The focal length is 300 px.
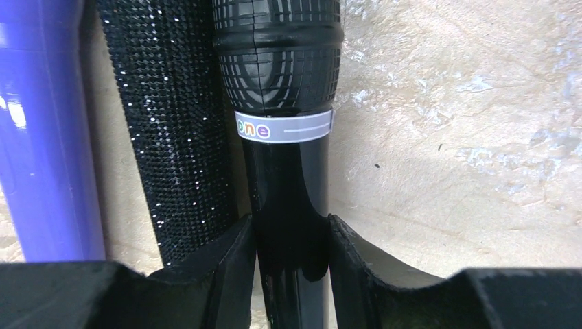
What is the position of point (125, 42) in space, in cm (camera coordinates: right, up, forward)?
(-5.7, 4.2, 9.8)

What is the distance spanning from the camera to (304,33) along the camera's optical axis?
0.09 m

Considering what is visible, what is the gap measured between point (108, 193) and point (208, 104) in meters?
0.09

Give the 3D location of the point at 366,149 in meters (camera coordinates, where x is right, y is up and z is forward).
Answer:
(0.036, 0.010, 0.151)

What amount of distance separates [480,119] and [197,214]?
140 mm

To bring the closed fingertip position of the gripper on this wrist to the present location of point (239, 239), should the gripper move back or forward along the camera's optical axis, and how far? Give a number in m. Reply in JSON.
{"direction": "back", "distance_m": 0.043}

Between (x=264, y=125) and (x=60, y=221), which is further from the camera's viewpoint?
(x=60, y=221)

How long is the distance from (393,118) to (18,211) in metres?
0.17

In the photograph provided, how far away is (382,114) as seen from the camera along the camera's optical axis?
144mm

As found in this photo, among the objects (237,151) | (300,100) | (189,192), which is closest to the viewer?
(300,100)

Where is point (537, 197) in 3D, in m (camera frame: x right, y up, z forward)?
(0.131, -0.016, 0.160)

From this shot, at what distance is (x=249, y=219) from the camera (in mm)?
129

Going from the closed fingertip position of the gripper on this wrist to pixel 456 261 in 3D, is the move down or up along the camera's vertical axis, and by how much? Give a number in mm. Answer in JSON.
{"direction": "down", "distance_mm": 29}

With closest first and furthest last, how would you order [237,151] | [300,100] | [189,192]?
[300,100] < [189,192] < [237,151]

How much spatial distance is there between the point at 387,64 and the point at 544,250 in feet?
0.48

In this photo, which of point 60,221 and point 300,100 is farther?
point 60,221

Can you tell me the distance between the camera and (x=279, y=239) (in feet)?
0.39

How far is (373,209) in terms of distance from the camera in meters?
0.16

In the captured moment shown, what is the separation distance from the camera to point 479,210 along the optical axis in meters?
0.16

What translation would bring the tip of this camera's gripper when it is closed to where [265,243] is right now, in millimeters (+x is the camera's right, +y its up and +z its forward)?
(-11, -5, -24)

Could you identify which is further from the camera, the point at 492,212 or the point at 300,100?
the point at 492,212

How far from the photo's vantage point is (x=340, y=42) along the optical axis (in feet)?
0.33

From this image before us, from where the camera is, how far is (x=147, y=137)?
11.2cm

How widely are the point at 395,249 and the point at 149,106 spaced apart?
147mm

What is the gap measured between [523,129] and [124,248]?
8.91 inches

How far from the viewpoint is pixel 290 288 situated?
129mm

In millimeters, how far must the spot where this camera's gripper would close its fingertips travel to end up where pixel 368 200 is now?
44
